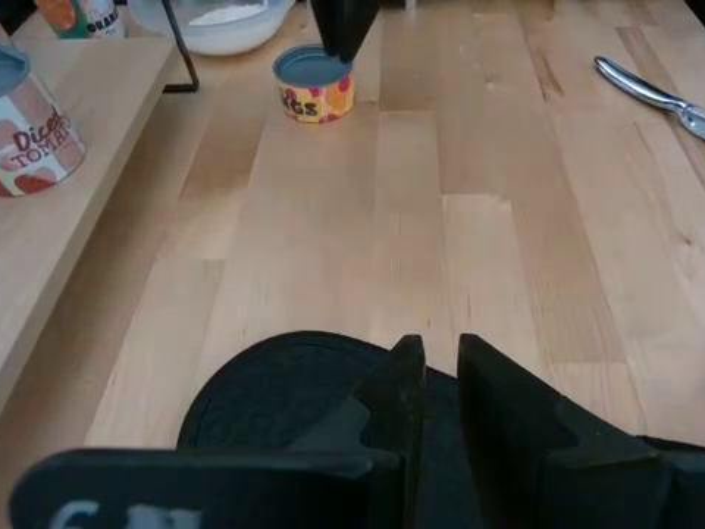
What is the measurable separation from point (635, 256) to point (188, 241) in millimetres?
290

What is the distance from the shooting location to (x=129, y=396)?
260 mm

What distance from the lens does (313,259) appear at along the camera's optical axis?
307mm

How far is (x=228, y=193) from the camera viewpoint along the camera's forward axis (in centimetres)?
35.1

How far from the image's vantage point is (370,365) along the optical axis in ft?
0.806

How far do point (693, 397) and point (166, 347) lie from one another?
0.938 feet

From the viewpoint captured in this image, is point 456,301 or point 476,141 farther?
point 476,141

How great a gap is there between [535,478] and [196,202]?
0.326 m

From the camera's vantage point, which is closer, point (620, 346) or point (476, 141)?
point (620, 346)

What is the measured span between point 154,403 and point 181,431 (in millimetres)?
32

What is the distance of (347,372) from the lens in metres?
0.244

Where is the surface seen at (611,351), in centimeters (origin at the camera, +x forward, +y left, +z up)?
(24.9, -14.3, -4.8)

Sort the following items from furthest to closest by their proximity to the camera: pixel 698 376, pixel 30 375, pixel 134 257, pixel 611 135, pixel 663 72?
pixel 663 72
pixel 611 135
pixel 134 257
pixel 30 375
pixel 698 376

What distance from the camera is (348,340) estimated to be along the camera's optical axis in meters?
0.256

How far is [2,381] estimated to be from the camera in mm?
226

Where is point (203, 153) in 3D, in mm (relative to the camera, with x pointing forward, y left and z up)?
(382, 115, 86)

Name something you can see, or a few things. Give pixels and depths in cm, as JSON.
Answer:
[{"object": "white bowl", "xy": [231, 28], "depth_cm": 43.8}]

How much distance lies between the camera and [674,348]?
0.810 feet
